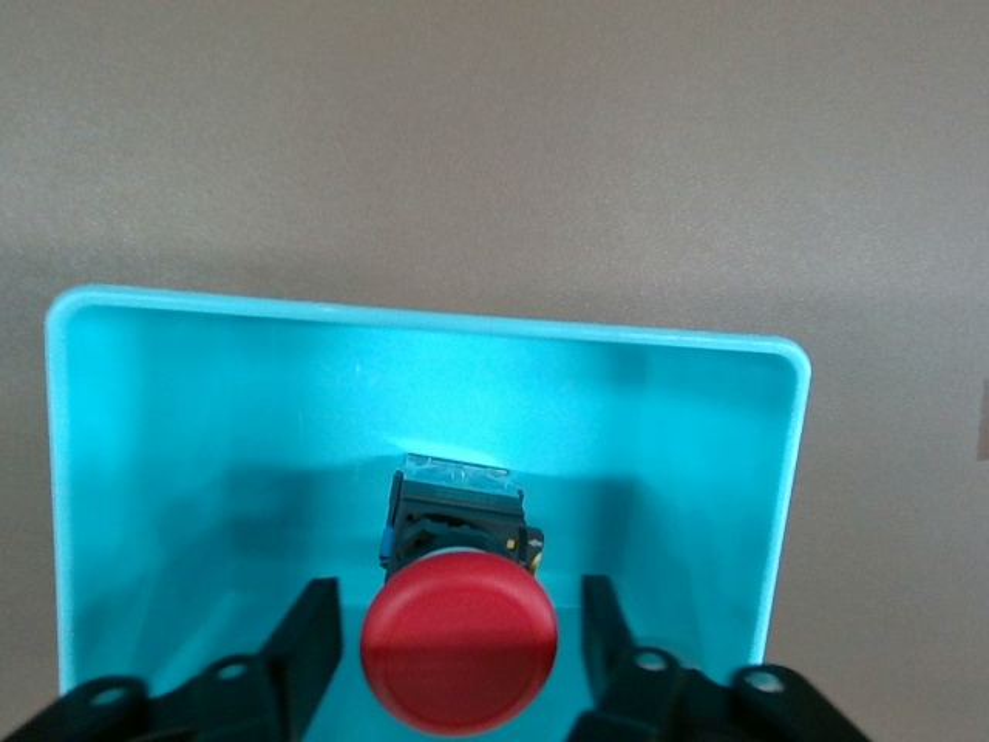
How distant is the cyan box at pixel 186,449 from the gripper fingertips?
Measured at the fingertips, my distance to the cyan box at pixel 186,449 is 83 millimeters.
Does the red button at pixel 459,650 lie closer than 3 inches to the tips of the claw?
Yes
